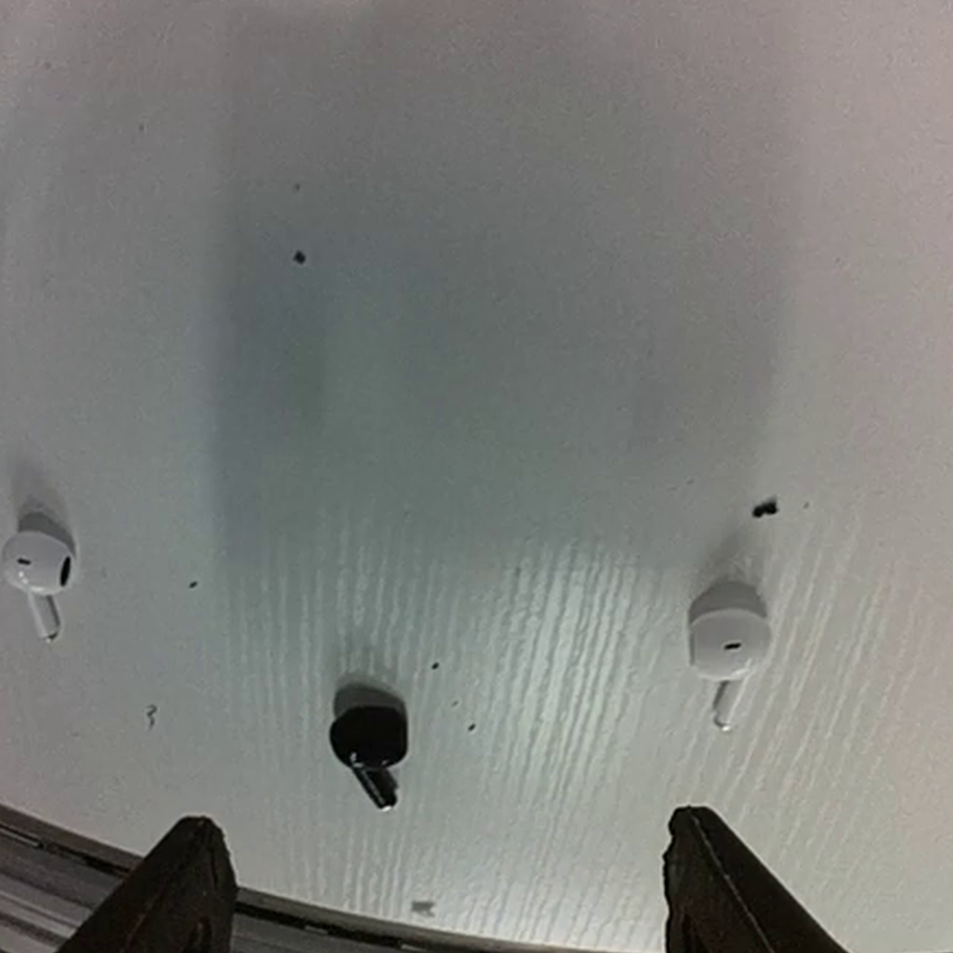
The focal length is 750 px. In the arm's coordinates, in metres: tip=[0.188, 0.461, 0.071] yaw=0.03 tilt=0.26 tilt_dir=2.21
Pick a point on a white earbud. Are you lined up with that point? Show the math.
White earbud: at (40, 569)
Spot straight below the gripper: (493, 634)
Gap right in the image ≈ -0.107 m
Gap up in the image ≈ 0.014 m
Image right, in the arm's axes = (cos(yaw), sin(yaw)) = (cos(0.03), sin(0.03)) = (1.000, 0.030)
Image up, in the arm's axes = (-sin(yaw), cos(yaw)) = (-0.030, 1.000)
Move = gap right * image right + gap up * image up = -0.107 * (1.000, 0.030) + 0.014 * (-0.030, 1.000) = (-0.107, 0.011) m
Goal = tip + move = (0.188, 0.461) + (-0.107, 0.011) = (0.081, 0.472) m
Length of the move = sqrt((-0.107)^2 + 0.011^2) = 0.108 m
Lined up (within 0.02 m)? 0.108 >= 0.02, so no
